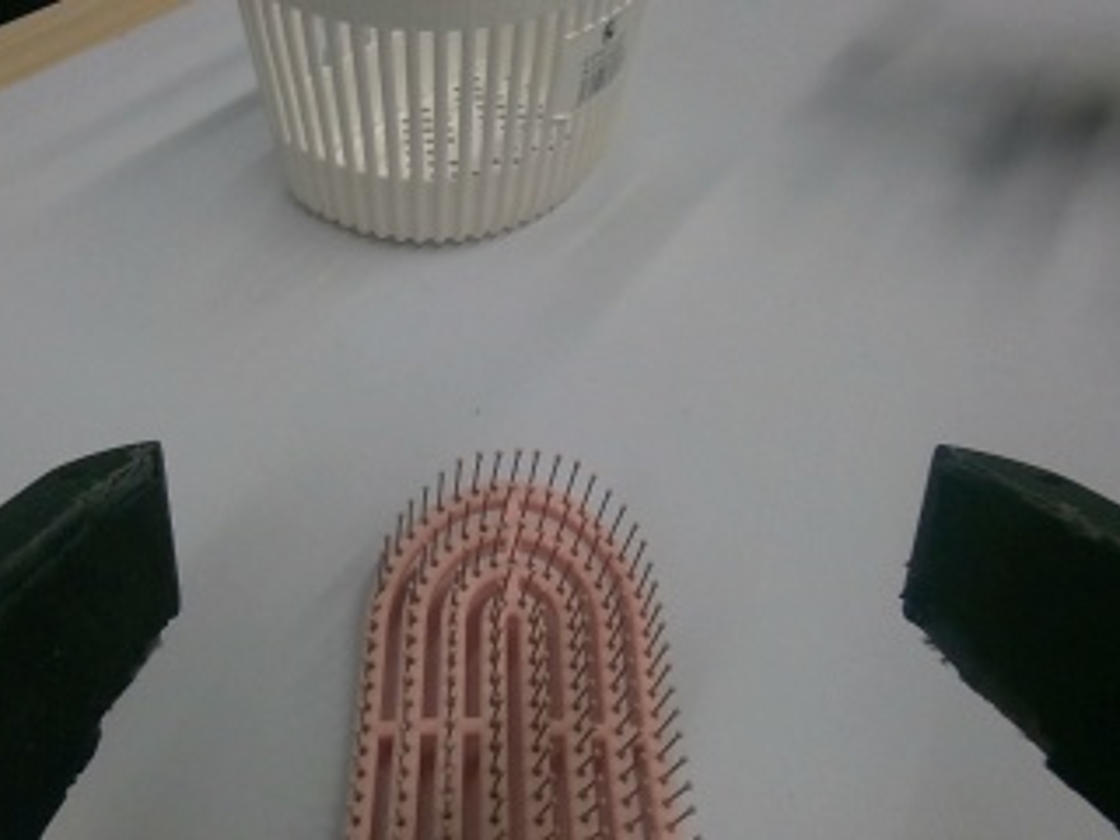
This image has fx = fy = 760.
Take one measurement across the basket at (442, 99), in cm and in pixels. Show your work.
True span: about 12.6 cm
Edges: (271, 120), (614, 120)
Span in the image = 614 - 271 = 343 px
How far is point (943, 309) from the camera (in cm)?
27.6
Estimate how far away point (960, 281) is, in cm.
28.6
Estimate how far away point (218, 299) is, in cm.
26.3
